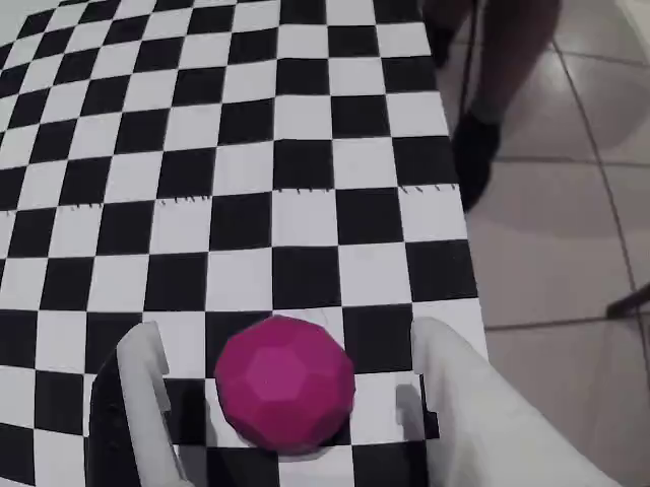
**Question:** If you measured straight from the surface at (253,166) to the surface at (636,277) with a ruler, what would you get? Roughly is fine. Use a full sentence.
**Answer:** The segment joining the surface at (253,166) and the surface at (636,277) has a length of 84 centimeters.

**Question:** Ranking the surface at (253,166) and the surface at (471,32) by distance from the camera, which comes out farther? Use a full sentence.
**Answer:** Seen from the camera, of the surface at (253,166) and the surface at (471,32) the further one is the surface at (471,32).

**Question:** depth of the surface at (255,261)
Roughly is fine. Use a full sentence.
**Answer:** As far as I can tell, the surface at (255,261) is 16 centimeters from the camera.

**Question:** camera to the surface at (318,402) distance pls
Roughly is fine. Use a full sentence.
**Answer:** The surface at (318,402) lies at roughly 12 centimeters from the camera.

**Question:** Looking at this photo, what's the depth of the surface at (155,24)? Roughly is fine. Use a full sentence.
**Answer:** The surface at (155,24) appears at a camera distance of 21 centimeters.

**Question:** What's the distance from my viewpoint to the surface at (636,277)? Roughly is fine. Use a full sentence.
**Answer:** The surface at (636,277) has a depth from the camera of 85 centimeters.

**Question:** Based on this photo, what's the distance between the surface at (318,402) and the surface at (125,225)? Roughly is fine. Use a full sentence.
**Answer:** The distance from the surface at (318,402) to the surface at (125,225) is 9 centimeters.

**Question:** Range to the surface at (125,225)? Roughly is fine. Use a full sentence.
**Answer:** The camera is separated from the surface at (125,225) by 17 centimeters.

